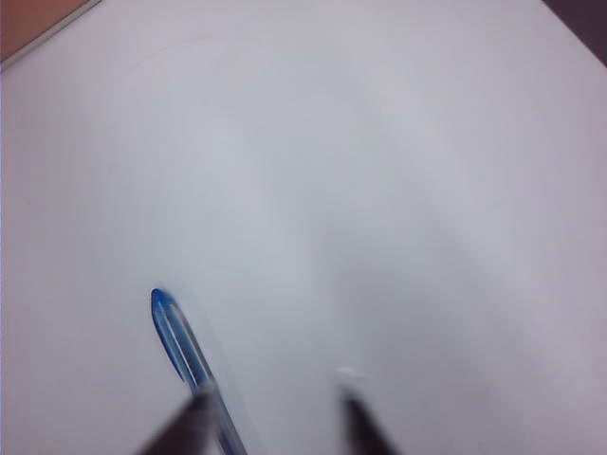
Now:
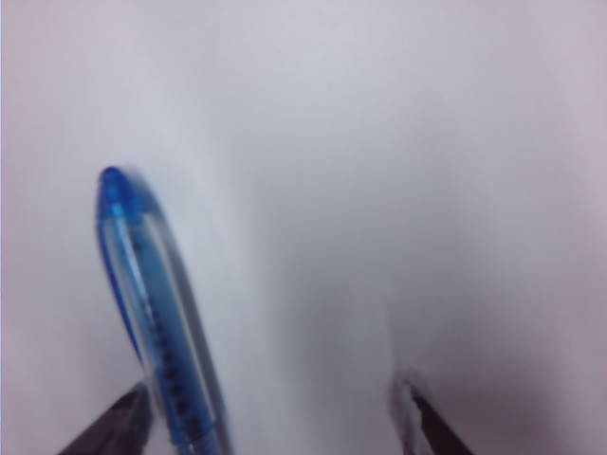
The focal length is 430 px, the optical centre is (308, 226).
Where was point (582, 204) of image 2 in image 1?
[330, 292]
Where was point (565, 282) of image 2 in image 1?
[331, 318]
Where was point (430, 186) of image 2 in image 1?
[284, 292]
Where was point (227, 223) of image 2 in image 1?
[217, 315]
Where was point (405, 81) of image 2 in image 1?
[272, 261]
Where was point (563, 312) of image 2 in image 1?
[333, 329]
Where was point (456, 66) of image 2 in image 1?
[286, 255]
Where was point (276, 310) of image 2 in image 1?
[237, 346]
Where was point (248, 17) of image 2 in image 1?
[222, 247]
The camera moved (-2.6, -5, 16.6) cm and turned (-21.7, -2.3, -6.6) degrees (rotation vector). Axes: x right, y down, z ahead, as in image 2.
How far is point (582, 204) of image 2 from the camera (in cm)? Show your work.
In image 1: (330, 292)
Lens distortion: small
Corrected for the turn = (330, 292) rotated by (21.7, 2.3, 6.6) degrees = (350, 130)
Parallax in x = 350 - 582 = -232 px
Pixels from centre = 350 - 308 = 42 px
Depth = (focal length × move right - pixels from centre × move ahead) / parallax = (430 × (-2.6) - 42 × 16.6) / (-232) = (-1118 - 697.2) / (-232) = -1815.2 / (-232) = 7.8 cm
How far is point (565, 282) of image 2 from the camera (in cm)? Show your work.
In image 1: (331, 318)
Lens distortion: small
Corrected for the turn = (331, 318) rotated by (21.7, 2.3, 6.6) degrees = (347, 157)
Parallax in x = 347 - 565 = -218 px
Pixels from centre = 347 - 308 = 39 px
Depth = (focal length × move right - pixels from centre × move ahead) / parallax = (430 × (-2.6) - 39 × 16.6) / (-218) = (-1118 - 647.4) / (-218) = -1765.4 / (-218) = 8.1 cm
